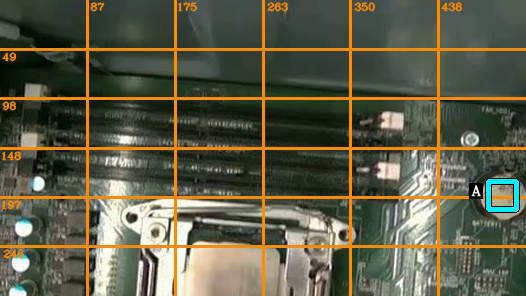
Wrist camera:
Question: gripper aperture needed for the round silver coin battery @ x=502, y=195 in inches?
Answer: about 0.8 in

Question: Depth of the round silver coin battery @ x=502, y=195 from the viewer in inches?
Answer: about 7.8 in

